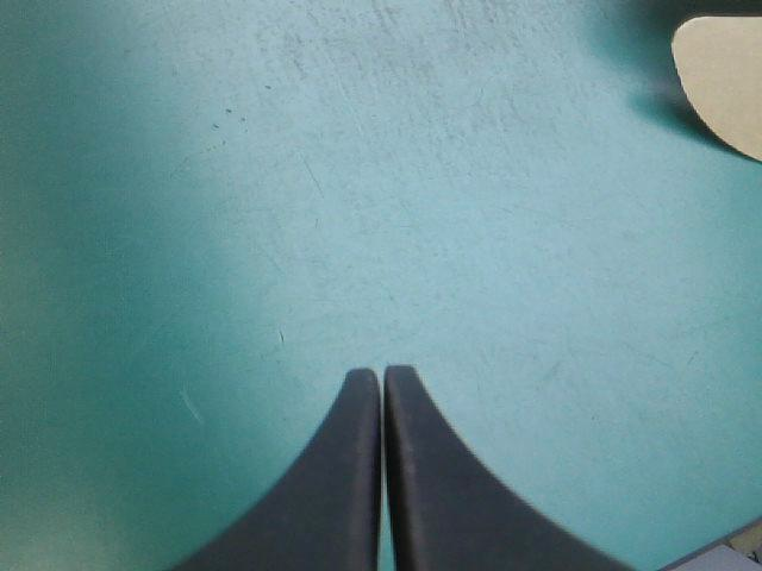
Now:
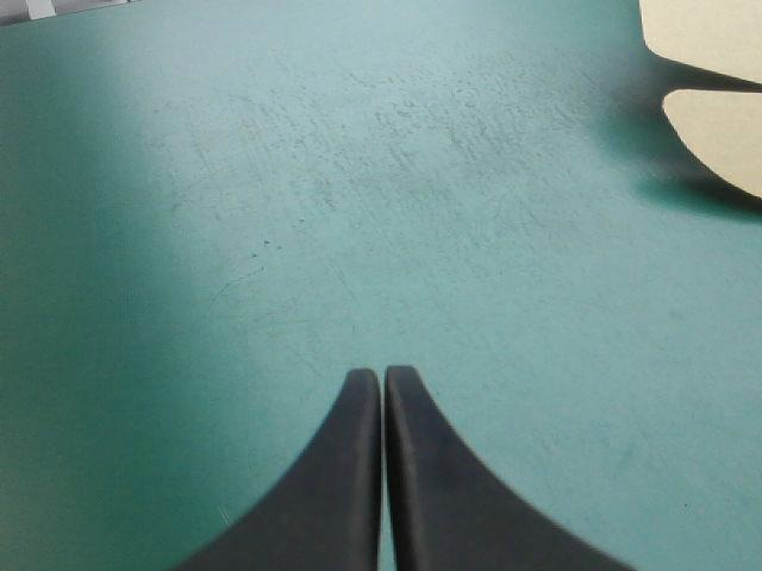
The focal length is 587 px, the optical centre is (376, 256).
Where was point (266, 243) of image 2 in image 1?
[228, 111]
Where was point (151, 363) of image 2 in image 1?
[109, 241]
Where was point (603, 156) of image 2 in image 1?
[600, 39]
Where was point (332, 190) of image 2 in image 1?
[303, 51]
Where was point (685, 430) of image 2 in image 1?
[608, 350]
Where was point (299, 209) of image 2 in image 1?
[265, 72]
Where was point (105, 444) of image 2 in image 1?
[67, 322]
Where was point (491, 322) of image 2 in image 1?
[452, 228]
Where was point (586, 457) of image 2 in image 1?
[516, 369]
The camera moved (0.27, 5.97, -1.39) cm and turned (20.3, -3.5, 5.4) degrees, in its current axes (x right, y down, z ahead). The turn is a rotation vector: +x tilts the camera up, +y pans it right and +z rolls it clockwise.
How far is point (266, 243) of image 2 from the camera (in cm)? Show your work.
In image 1: (228, 111)
Lens distortion: small
Without the rotation = (228, 111) rotated by (-20.3, 3.5, -5.4) degrees = (266, 335)
Disparity in y = 335 - 243 = 92 px
Pixels from centre = 335 - 256 = 79 px
Depth = (focal length · move down - pixels from centre · move ahead) / disparity = (587 · 5.97 - 79 · (-1.39)) / 92 = (3504.39 - (-109.81)) / 92 = 3614.2 / 92 = 39.3 cm
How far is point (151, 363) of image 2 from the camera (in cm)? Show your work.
In image 1: (109, 241)
Lens distortion: small
Without the rotation = (109, 241) rotated by (-20.3, 3.5, -5.4) degrees = (146, 479)
Disparity in y = 479 - 363 = 116 px
Pixels from centre = 479 - 256 = 223 px
Depth = (focal length · move down - pixels from centre · move ahead) / disparity = (587 · 5.97 - 223 · (-1.39)) / 116 = (3504.39 - (-309.97)) / 116 = 3814.36 / 116 = 32.9 cm
